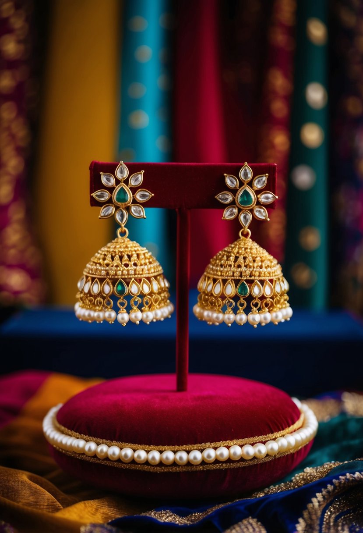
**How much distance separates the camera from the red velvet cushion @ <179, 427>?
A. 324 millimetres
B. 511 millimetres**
A

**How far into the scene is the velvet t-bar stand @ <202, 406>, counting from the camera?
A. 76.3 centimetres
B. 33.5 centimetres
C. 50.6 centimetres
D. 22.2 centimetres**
B

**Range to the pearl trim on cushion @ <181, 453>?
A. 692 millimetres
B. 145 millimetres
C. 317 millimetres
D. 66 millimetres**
C

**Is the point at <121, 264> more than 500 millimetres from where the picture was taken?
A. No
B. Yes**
A

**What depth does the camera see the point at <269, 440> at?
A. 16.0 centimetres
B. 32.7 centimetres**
B

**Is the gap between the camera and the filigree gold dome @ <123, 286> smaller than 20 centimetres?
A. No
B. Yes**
A

